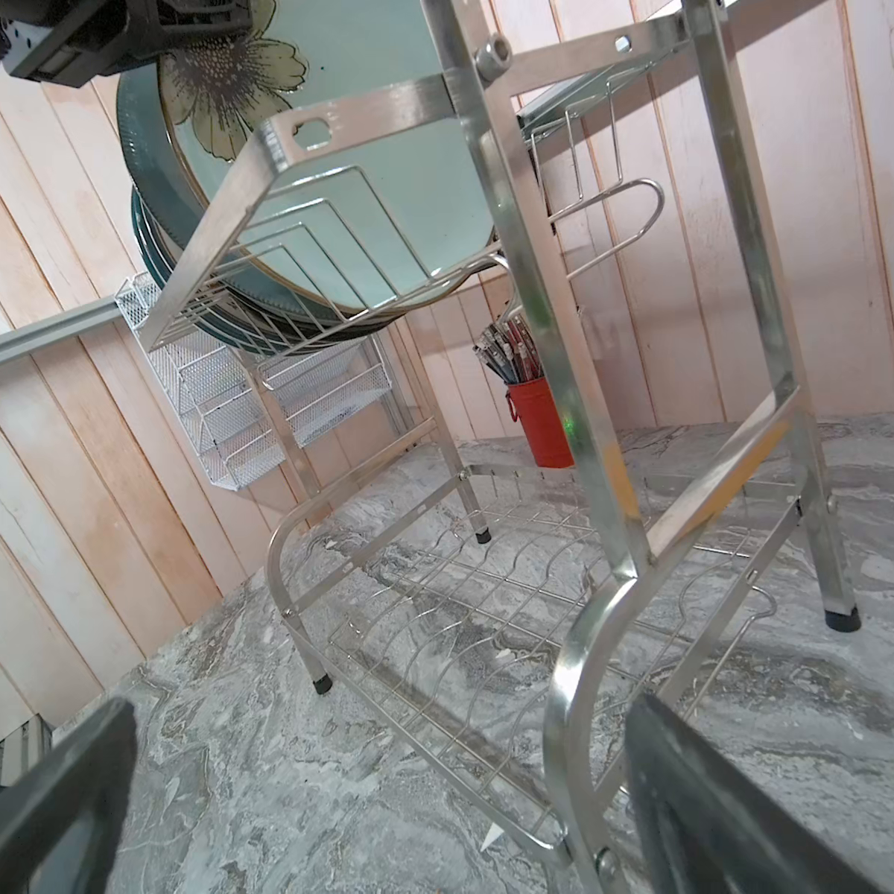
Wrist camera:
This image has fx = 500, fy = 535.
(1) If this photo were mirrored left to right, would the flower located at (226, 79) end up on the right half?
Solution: yes
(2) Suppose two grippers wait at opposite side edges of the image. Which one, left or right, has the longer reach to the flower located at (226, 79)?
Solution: right
